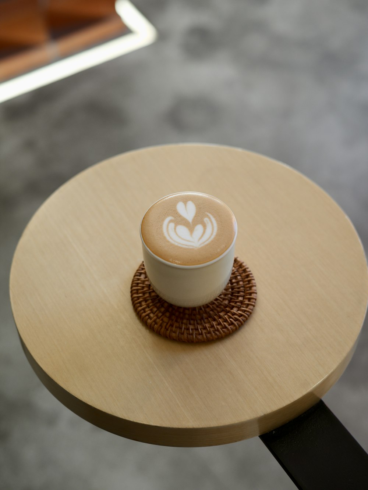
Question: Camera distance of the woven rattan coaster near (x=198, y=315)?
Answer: It's roughly 72.5 centimetres from the lens.

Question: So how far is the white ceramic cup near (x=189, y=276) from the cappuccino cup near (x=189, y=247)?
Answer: 2.5 centimetres

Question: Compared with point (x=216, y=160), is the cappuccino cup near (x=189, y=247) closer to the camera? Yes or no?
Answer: Yes.

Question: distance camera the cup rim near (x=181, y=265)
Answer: Looks like 65.5 centimetres.

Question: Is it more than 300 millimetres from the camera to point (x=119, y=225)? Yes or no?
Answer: Yes.

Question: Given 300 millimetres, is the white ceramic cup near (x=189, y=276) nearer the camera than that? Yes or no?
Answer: No.

